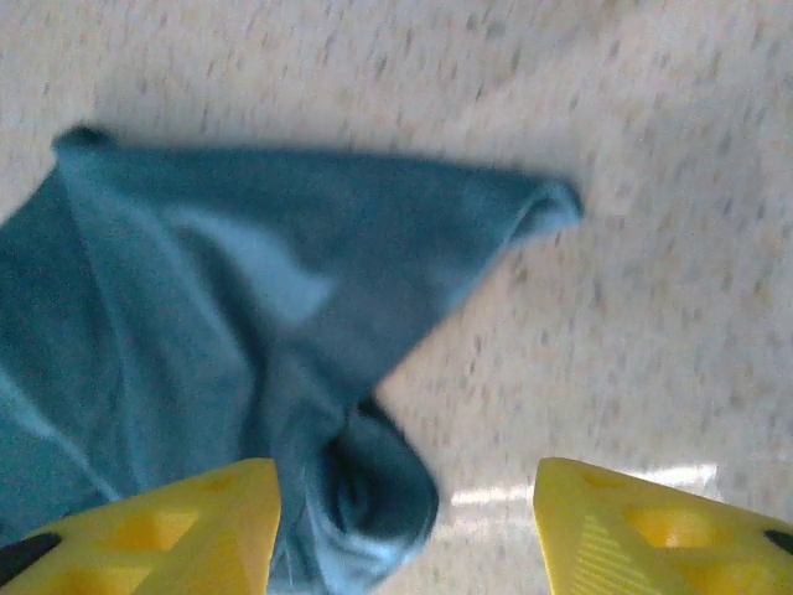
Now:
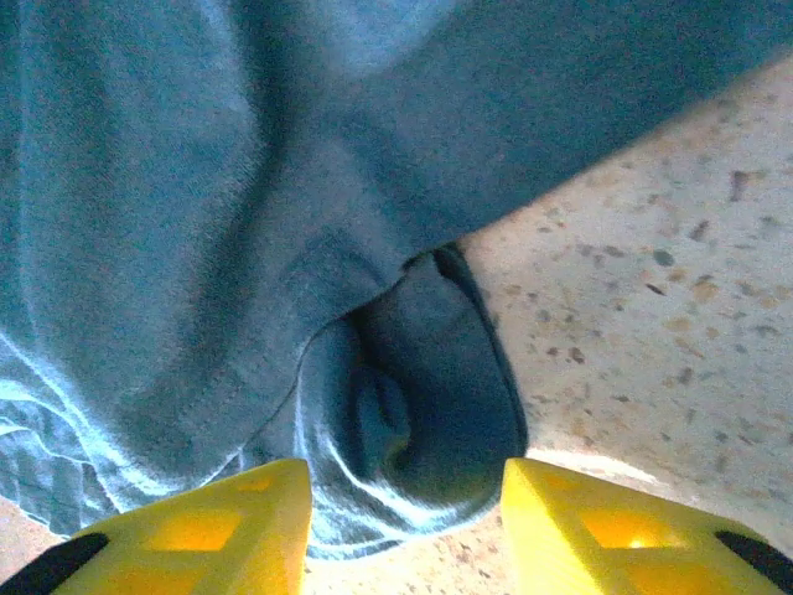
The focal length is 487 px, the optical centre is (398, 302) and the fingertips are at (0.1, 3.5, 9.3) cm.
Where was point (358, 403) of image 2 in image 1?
[338, 496]
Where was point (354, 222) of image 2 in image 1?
[312, 398]
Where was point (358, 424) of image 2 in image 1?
[339, 508]
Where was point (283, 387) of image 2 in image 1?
[301, 499]
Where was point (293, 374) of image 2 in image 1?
[304, 490]
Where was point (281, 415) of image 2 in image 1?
[302, 519]
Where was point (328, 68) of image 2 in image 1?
[277, 324]
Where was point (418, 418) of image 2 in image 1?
[373, 496]
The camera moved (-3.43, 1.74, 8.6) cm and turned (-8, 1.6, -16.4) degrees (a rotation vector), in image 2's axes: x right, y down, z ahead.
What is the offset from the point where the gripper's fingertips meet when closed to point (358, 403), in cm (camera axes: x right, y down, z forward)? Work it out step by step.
Same point in image 1: (338, 496)
Lens distortion: small
Without the rotation = (338, 496) rotated by (8, -1.6, 16.4) degrees = (286, 397)
Parallax in x = 286 - 358 = -72 px
Pixels from centre = 286 - 398 = -112 px
Depth = (focal length * move right - pixels from centre * move ahead) / parallax = (487 * (-3.43) - (-112) * 8.6) / (-72) = (-1670.41 - (-963.2)) / (-72) = -707.21 / (-72) = 9.8 cm
Right of the camera = (x - centre x) * depth / focal length = (358 - 398) * 9.8 / 487 = -0.8 cm
Down from the camera = (y - centre y) * depth / focal length = (403 - 302) * 9.8 / 487 = 2.0 cm
Offset = (right, down, depth) - fingertips = (-0.8, 2.0, 9.8) - (0.1, 3.5, 9.3) = (-0.9, -1.5, 0.5) cm
Between the fingers? maybe
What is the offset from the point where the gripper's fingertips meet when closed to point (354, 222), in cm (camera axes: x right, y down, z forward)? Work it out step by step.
Same point in image 1: (312, 398)
Lens distortion: small
Without the rotation = (312, 398) rotated by (8, -1.6, 16.4) degrees = (285, 300)
Parallax in y = 300 - 222 = 78 px
Pixels from centre = 300 - 302 = -2 px
Depth = (focal length * move down - pixels from centre * move ahead) / parallax = (487 * 1.74 - (-2) * 8.6) / 78 = (847.38 - (-17.2)) / 78 = 864.58 / 78 = 11.1 cm
Right of the camera = (x - centre x) * depth / focal length = (354 - 398) * 11.1 / 487 = -1.0 cm
Down from the camera = (y - centre y) * depth / focal length = (222 - 302) * 11.1 / 487 = -1.8 cm
Offset = (right, down, depth) - fingertips = (-1.0, -1.8, 11.1) - (0.1, 3.5, 9.3) = (-1.1, -5.3, 1.8) cm
Between the fingers? no
